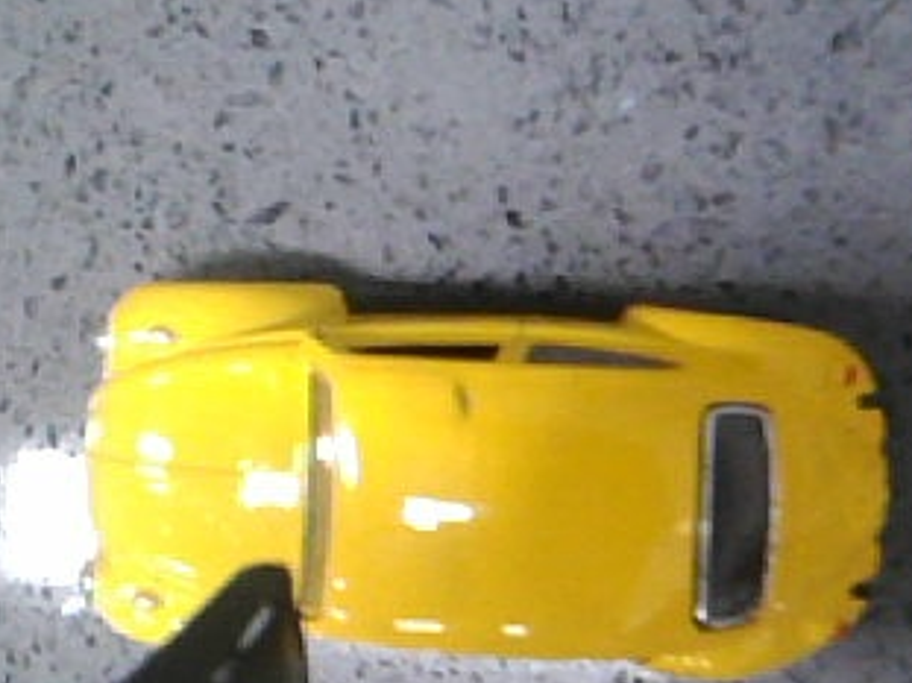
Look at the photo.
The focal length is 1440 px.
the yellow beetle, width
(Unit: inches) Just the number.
1.5
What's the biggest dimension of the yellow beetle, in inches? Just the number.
3.9
